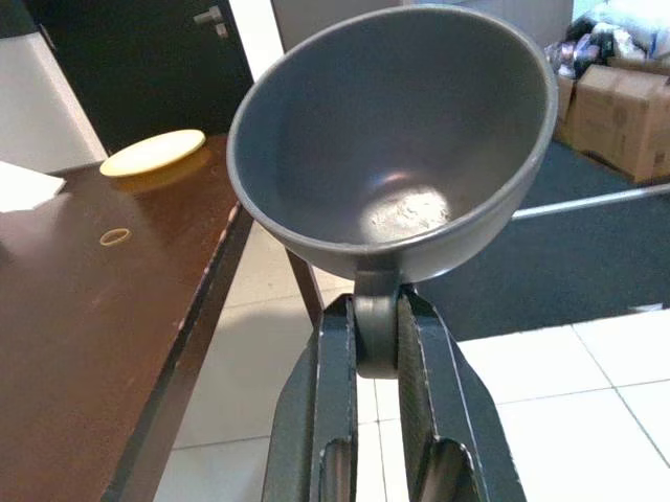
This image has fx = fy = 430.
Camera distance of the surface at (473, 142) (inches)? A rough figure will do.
6 inches

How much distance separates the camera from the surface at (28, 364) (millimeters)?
376 millimeters

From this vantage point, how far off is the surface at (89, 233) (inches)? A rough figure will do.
24 inches

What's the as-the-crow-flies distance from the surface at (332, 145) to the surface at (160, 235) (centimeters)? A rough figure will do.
44 centimeters

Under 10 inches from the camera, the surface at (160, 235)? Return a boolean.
false

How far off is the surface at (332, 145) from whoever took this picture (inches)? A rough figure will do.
7 inches

